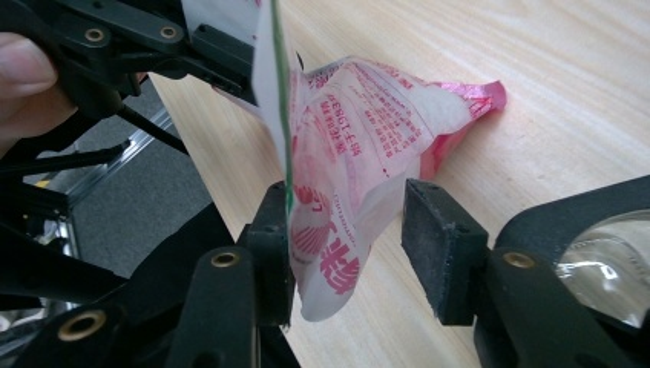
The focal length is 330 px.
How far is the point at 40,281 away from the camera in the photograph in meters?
0.383

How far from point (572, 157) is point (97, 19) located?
0.217m

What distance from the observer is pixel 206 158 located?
26.3cm

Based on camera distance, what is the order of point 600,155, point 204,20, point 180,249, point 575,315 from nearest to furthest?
point 575,315
point 204,20
point 600,155
point 180,249

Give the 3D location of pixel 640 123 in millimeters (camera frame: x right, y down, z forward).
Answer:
(158, -30, 166)

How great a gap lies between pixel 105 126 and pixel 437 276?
61.56 inches

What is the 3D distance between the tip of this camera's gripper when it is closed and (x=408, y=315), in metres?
0.095

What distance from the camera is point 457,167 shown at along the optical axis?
0.625 feet

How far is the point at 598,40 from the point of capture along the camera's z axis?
0.610 ft

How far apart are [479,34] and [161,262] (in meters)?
0.350

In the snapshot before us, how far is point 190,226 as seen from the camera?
0.364m

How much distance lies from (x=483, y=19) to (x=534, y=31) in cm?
3.2

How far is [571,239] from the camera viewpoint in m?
0.091

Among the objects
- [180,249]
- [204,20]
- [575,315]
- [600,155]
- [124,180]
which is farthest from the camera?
[124,180]

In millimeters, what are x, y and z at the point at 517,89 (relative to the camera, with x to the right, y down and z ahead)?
(113, -55, 193)

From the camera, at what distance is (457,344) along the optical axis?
0.163m

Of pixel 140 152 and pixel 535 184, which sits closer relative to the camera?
pixel 535 184

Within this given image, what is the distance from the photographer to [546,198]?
0.556ft

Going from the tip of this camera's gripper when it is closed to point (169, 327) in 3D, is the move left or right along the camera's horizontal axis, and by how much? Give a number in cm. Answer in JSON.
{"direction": "left", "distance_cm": 3.9}

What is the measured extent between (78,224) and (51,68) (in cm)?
136.0

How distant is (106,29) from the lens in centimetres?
11.2

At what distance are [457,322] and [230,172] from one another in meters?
0.204

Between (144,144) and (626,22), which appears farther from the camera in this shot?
(144,144)

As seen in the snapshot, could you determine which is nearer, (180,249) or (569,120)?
(569,120)

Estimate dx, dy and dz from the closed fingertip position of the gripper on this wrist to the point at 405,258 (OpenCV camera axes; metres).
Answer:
(0.036, 0.035, 0.072)

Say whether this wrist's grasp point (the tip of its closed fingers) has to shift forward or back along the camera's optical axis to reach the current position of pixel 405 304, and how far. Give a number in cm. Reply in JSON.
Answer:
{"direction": "forward", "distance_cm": 6.5}

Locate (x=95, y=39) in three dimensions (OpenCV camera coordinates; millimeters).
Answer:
(-76, -48, 110)
